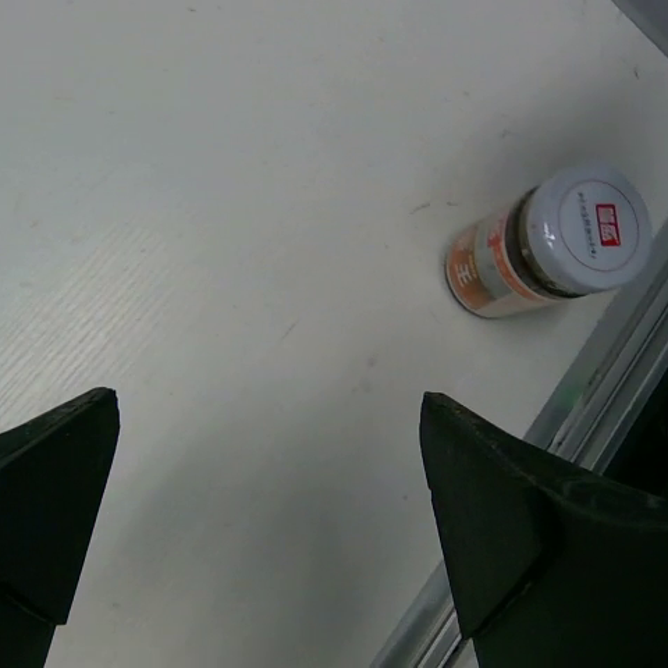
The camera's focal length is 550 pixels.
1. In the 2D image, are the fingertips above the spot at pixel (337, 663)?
yes
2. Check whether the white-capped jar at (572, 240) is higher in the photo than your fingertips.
yes
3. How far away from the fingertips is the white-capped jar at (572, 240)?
182 millimeters
